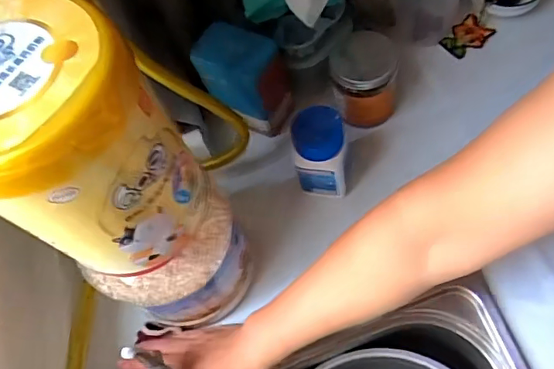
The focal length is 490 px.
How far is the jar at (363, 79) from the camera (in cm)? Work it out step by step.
Opposite edges: (363, 30), (363, 128)
Actual span ≈ 12.5 cm
Apparent span = 128 - 30 = 98 px
Depth = focal length × actual span / apparent span = 490 × 12.5 / 98 = 62.5 cm
